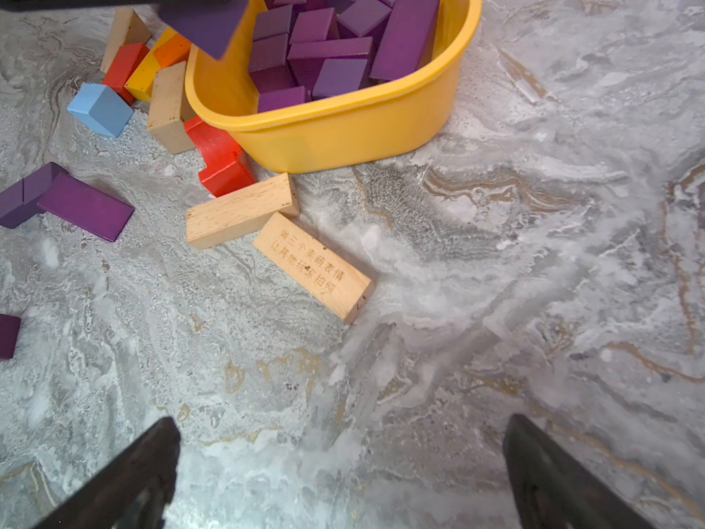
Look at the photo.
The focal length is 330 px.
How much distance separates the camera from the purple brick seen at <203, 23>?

13.4 centimetres

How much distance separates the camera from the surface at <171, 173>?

25.4 centimetres

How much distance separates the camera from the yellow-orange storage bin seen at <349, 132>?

17.8 centimetres

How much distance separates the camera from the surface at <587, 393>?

15.3 centimetres

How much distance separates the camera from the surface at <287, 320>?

19.4 centimetres

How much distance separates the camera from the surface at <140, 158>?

26.8 centimetres

